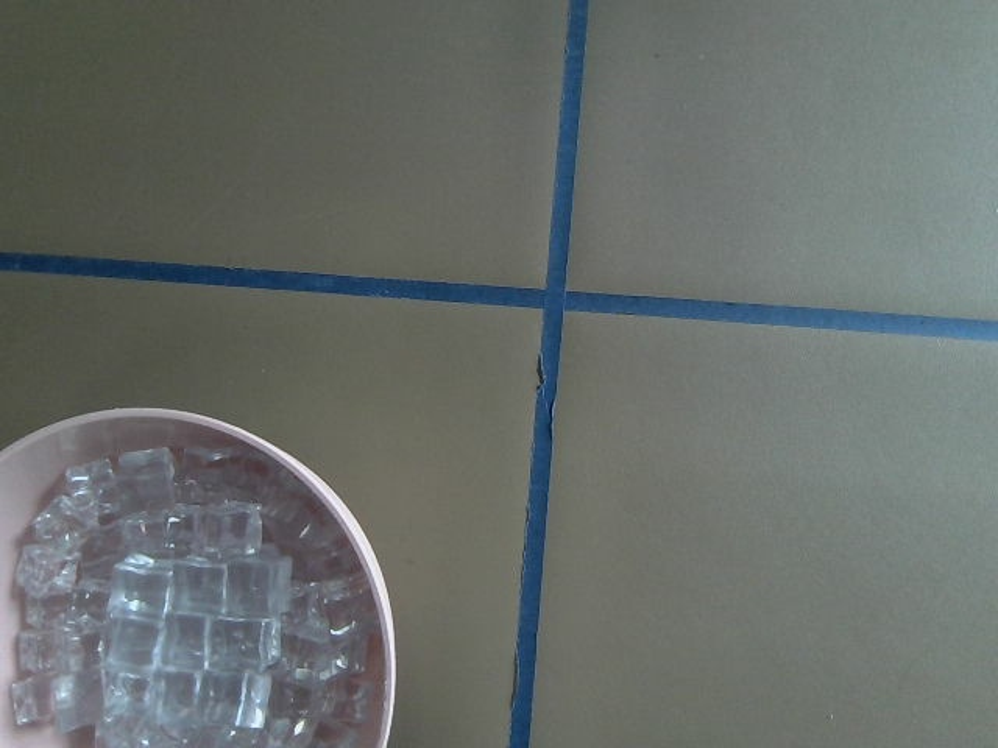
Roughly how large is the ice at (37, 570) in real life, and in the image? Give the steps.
Real size ≈ 2.7 cm
Opposite edges: (16, 567), (75, 576)
Size in pixels = √((75 - 16)² + (576 - 567)²) = 60 px
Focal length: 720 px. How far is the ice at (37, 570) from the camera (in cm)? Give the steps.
Depth = focal length × real size / size in pixels = 720 × 2.7 / 60 = 32.4 cm
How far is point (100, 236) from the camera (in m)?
0.388
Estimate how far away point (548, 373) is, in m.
0.372
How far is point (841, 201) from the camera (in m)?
0.370
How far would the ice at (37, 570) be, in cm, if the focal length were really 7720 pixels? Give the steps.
Depth = focal length × real size / size in pixels = 7720 × 2.7 / 60 = 347.4 cm
